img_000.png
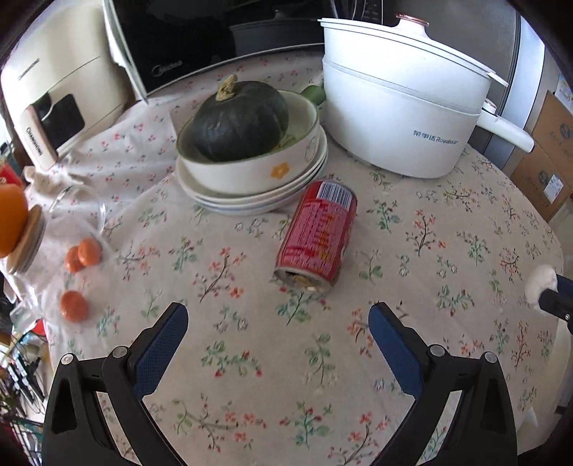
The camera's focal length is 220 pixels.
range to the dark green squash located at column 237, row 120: 16 cm.
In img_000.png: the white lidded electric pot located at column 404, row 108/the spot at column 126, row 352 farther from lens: The white lidded electric pot located at column 404, row 108.
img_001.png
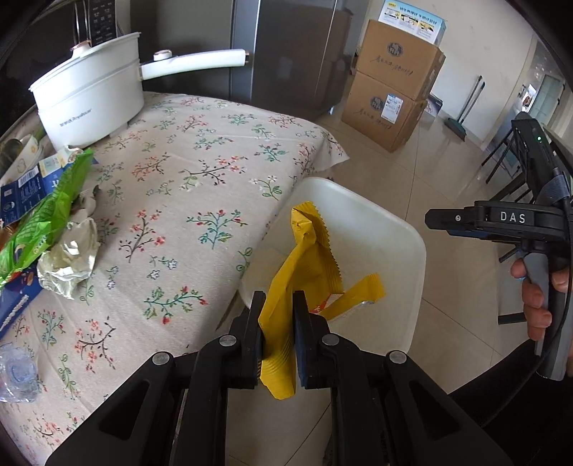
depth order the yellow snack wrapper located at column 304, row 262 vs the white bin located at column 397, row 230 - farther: The white bin.
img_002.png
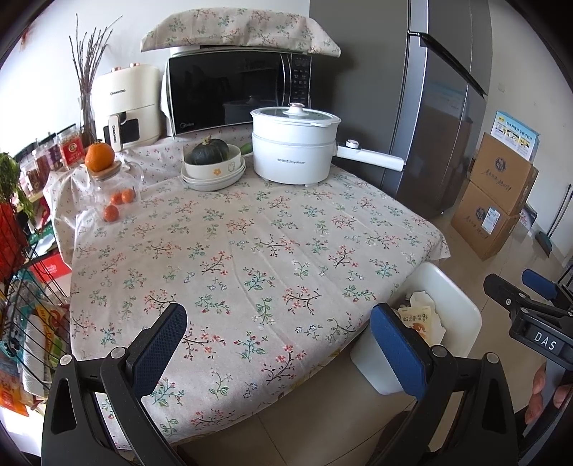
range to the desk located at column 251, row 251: 37 cm.
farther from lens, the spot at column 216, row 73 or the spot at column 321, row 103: The spot at column 321, row 103.
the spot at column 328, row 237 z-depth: 41 cm.
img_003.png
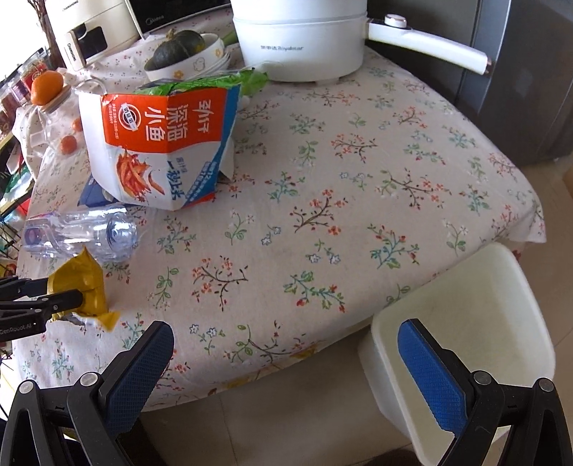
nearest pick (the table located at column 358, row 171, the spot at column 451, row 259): The spot at column 451, row 259.
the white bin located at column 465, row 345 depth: 27 cm.
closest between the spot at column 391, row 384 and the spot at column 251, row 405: The spot at column 391, row 384.
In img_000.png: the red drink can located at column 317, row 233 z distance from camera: 16 cm.
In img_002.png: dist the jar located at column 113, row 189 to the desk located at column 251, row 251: 39 cm.
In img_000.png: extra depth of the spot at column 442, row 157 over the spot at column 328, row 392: 6 cm.
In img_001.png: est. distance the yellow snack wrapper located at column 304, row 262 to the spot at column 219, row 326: 11 cm.
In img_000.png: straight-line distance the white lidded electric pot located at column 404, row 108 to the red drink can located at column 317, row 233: 15 cm.
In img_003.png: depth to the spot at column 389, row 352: 22 cm.
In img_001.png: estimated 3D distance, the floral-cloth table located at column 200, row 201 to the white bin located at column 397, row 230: 29 cm.
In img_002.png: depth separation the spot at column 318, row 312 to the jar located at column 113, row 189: 12 cm.
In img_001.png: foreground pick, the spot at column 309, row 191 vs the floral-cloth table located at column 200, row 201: The floral-cloth table located at column 200, row 201.
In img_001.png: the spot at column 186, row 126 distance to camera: 29 cm.
